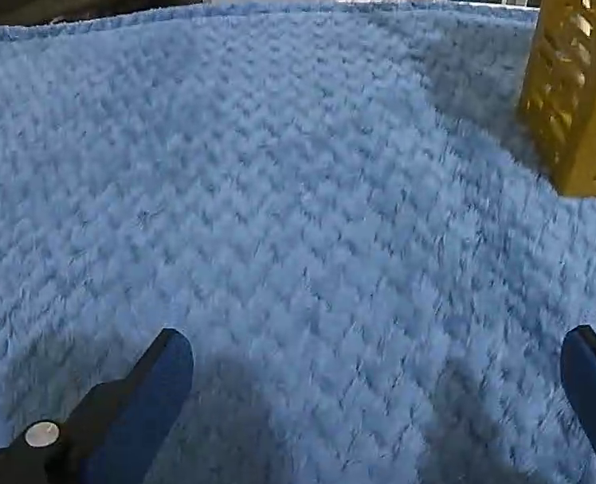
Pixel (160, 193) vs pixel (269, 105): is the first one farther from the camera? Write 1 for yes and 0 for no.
0

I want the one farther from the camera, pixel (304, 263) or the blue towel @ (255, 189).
The blue towel @ (255, 189)

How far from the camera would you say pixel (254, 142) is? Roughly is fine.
24 cm

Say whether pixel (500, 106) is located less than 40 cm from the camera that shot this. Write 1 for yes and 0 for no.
1

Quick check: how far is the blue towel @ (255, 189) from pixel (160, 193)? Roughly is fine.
4 cm

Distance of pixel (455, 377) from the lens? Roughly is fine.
15 cm

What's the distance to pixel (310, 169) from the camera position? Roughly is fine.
22 cm

